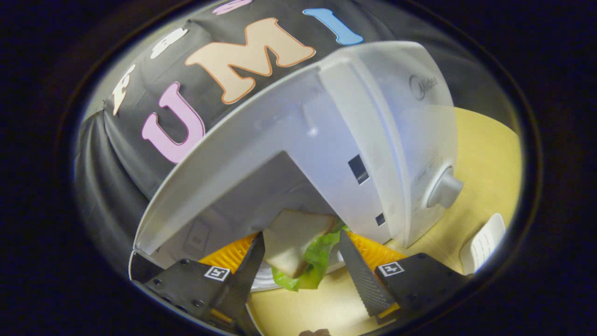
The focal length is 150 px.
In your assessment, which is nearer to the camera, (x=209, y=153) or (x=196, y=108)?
(x=209, y=153)

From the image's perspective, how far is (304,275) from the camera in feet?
0.490

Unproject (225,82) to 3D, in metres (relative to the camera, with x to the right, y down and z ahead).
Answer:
(-0.222, -0.309, 0.333)

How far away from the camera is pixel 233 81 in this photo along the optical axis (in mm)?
338

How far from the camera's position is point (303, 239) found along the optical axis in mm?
189

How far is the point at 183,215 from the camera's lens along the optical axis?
0.247ft

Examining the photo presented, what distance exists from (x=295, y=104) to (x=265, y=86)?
1.356 feet

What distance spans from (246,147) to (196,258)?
30.1cm

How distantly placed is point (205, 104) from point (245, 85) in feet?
0.468

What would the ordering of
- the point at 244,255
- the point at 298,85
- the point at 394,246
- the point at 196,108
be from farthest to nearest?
the point at 196,108
the point at 394,246
the point at 244,255
the point at 298,85

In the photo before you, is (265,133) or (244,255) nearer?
(265,133)

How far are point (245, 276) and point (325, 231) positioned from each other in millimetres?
131

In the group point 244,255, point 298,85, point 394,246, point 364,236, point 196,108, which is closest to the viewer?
point 298,85

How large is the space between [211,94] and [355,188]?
1.605 ft

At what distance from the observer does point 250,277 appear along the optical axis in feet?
0.267

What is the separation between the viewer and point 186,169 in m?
0.063

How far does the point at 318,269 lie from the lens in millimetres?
146

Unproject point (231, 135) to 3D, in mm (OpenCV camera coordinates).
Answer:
(-30, -19, 61)

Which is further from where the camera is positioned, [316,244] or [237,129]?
[316,244]

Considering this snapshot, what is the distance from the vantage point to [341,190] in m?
0.091

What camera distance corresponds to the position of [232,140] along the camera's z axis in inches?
2.44

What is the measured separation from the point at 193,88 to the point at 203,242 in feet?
1.667

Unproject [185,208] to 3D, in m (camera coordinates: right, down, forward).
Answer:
(-0.073, 0.027, 0.073)
